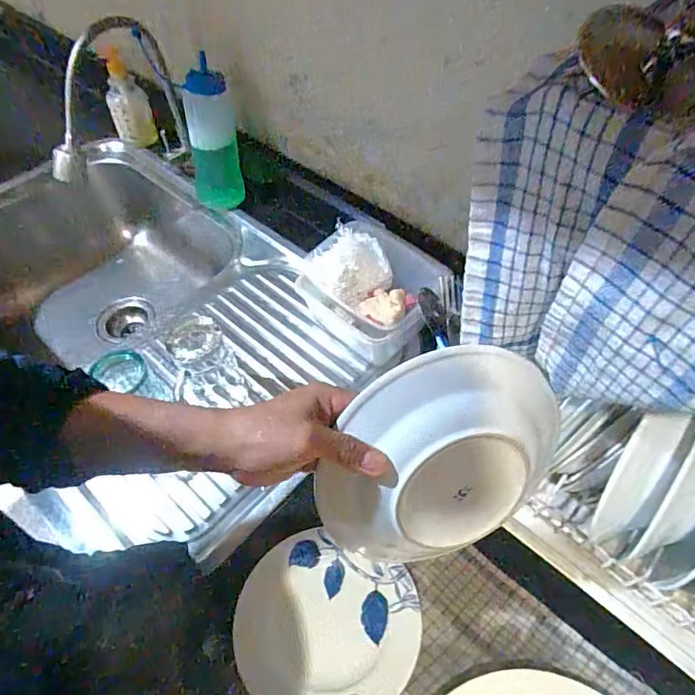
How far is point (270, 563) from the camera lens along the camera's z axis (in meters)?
0.53

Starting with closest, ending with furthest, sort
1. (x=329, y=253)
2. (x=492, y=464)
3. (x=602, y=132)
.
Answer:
1. (x=602, y=132)
2. (x=492, y=464)
3. (x=329, y=253)

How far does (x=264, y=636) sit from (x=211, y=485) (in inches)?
7.40

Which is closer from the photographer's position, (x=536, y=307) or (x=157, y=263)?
(x=536, y=307)

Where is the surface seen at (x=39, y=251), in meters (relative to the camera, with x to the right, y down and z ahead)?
(-0.728, -0.223, 1.172)

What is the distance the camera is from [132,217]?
1.11m

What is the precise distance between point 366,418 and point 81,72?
1.00 meters

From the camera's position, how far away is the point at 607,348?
0.951 feet

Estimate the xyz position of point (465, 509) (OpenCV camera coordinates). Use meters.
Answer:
(0.098, 0.135, 0.394)

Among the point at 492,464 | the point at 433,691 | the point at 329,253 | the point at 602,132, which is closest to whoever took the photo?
the point at 602,132

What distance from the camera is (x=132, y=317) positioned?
1070 millimetres

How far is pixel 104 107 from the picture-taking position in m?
1.04

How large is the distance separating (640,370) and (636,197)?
0.10m

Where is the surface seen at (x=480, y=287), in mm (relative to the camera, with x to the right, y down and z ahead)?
(94, -42, 345)

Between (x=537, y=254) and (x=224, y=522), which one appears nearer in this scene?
(x=537, y=254)

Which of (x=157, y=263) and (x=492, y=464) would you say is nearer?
(x=492, y=464)

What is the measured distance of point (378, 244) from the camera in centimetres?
68.5

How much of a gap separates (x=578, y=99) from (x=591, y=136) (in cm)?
1.8

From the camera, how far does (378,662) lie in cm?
45.5

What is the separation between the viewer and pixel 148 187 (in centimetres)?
105.0

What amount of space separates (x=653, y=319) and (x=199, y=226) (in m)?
0.92

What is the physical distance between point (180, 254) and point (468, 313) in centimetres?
88.0

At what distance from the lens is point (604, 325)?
0.917 feet
